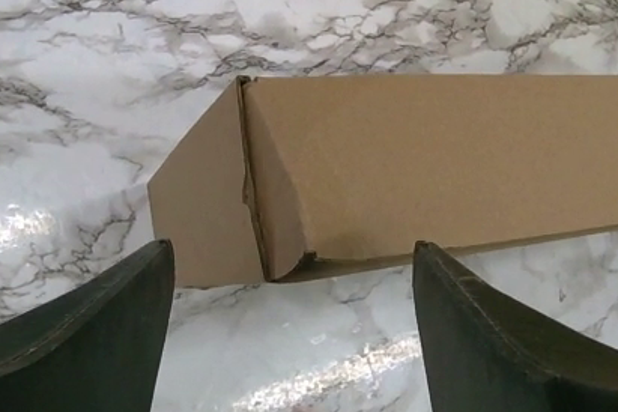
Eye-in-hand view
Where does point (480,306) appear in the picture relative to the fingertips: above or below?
In the picture, point (480,306) is below the fingertips.

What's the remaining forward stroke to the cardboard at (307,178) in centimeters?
Looks like 2.8 cm.

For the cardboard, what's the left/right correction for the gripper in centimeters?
Best guess: 0.4 cm right.

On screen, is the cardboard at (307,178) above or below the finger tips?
In the picture, the cardboard at (307,178) is above the finger tips.

